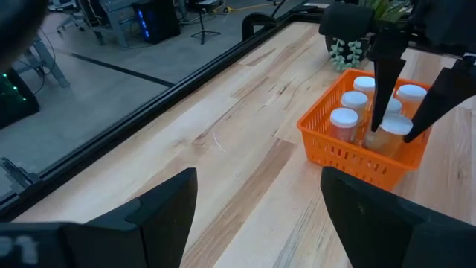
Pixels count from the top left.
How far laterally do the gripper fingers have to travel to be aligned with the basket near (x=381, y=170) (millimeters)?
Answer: Right 119 millimeters
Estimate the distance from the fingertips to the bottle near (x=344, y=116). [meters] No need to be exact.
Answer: Around 0.17 meters
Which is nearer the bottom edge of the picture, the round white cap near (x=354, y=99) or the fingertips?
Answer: The fingertips
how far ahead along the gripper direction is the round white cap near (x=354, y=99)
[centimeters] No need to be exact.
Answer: Around 17 centimeters
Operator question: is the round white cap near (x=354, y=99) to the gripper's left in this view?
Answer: No
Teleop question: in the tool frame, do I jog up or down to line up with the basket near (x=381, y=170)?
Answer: Down
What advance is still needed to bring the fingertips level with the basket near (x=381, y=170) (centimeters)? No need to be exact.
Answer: Around 10 centimeters
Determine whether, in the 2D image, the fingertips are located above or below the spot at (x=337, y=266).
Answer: Above
